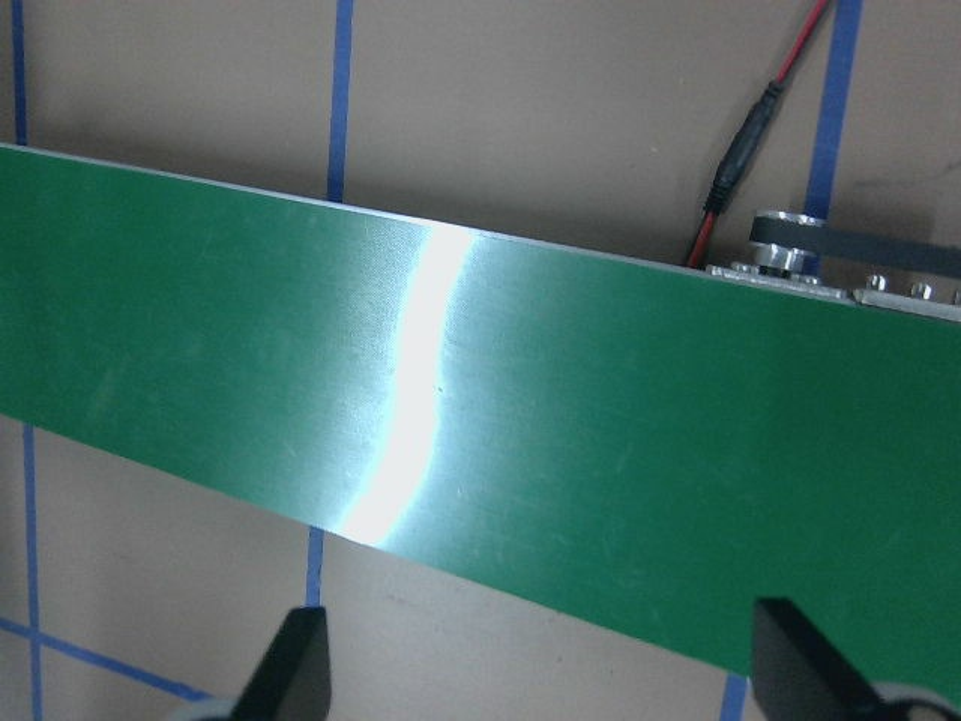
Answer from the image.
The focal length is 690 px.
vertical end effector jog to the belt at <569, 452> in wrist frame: Up: 1.0 centimeters
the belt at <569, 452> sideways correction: Right: 2.2 centimeters
